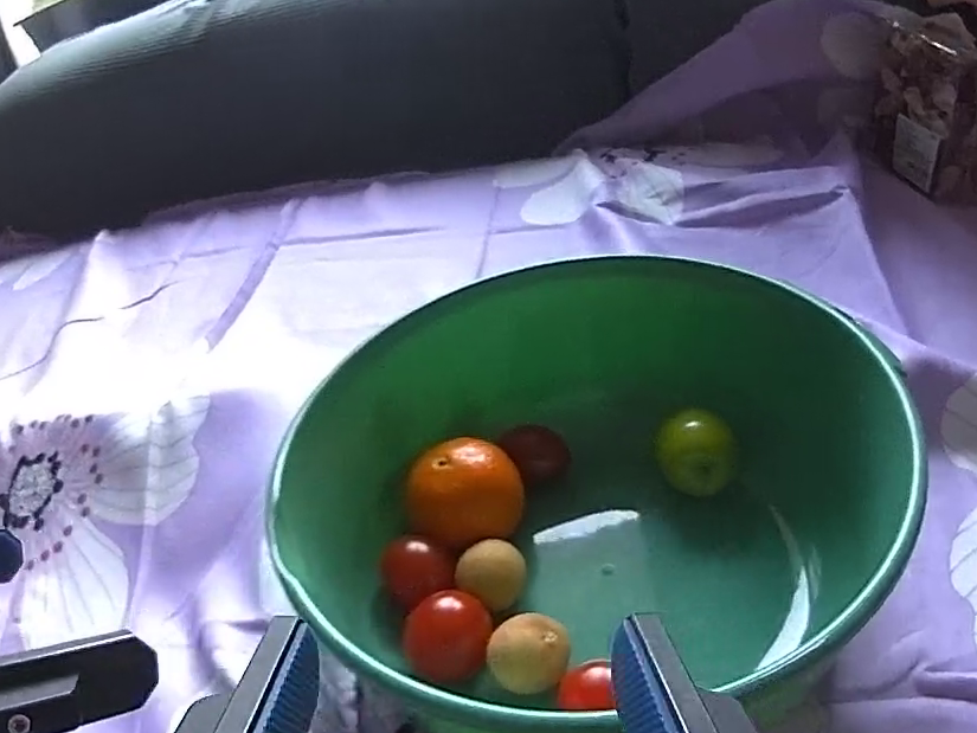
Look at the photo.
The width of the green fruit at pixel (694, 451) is 3.3 cm.
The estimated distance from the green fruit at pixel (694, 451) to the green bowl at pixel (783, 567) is 5.6 cm.
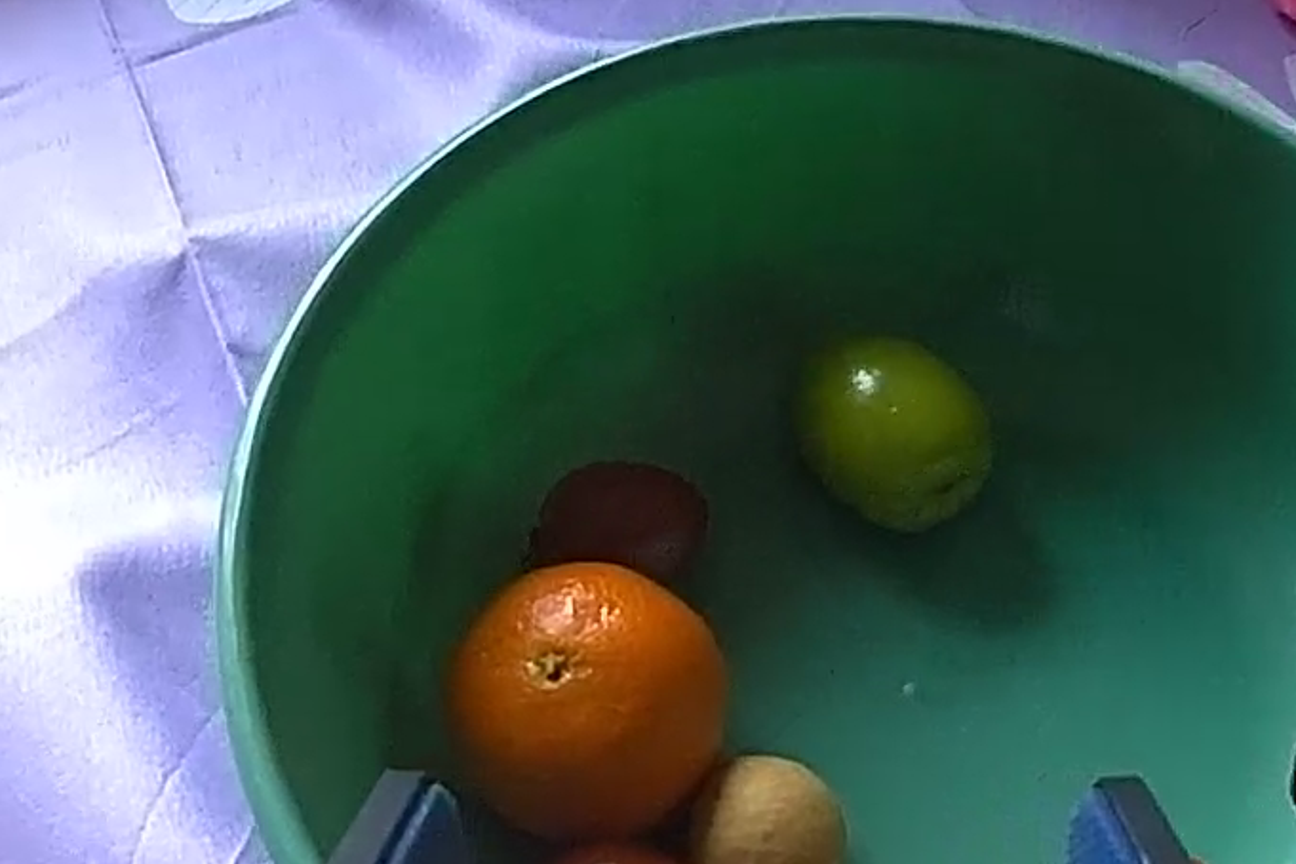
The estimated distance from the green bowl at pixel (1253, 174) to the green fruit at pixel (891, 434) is 8.8 cm.
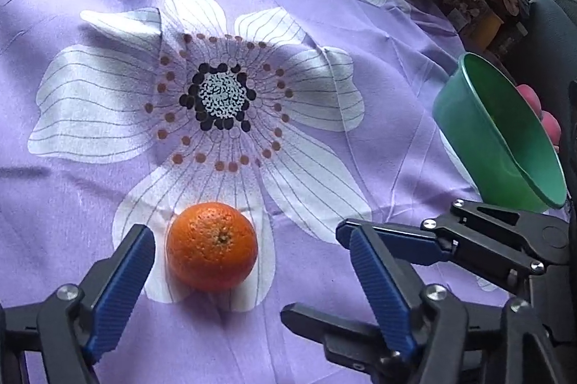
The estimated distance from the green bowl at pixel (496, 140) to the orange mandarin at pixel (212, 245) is 23.3 cm.
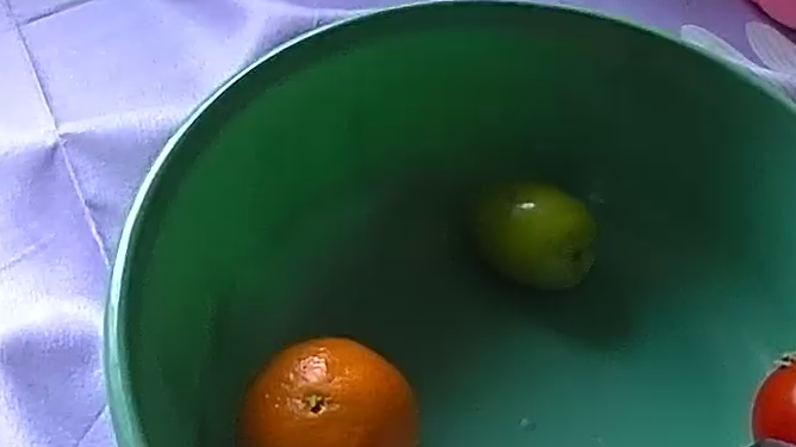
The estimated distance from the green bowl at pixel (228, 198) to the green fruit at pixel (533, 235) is 9.4 cm.
